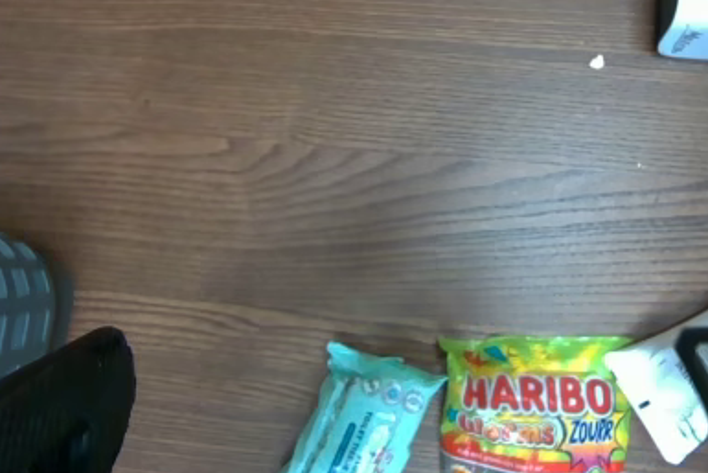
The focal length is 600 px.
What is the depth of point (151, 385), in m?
0.432
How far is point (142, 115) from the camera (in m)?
0.464
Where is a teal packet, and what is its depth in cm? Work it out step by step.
Position in the image: (352, 448)
Edge pixels: (314, 411), (408, 447)
Size in pixels = √((408 - 314)² + (447 - 411)²) = 101 px
Physical size ≈ 6.7 cm
Distance from the camera = focal length · physical size / size in pixels = 600 · 6.7 / 101 = 39.8 cm
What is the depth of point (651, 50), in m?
0.465
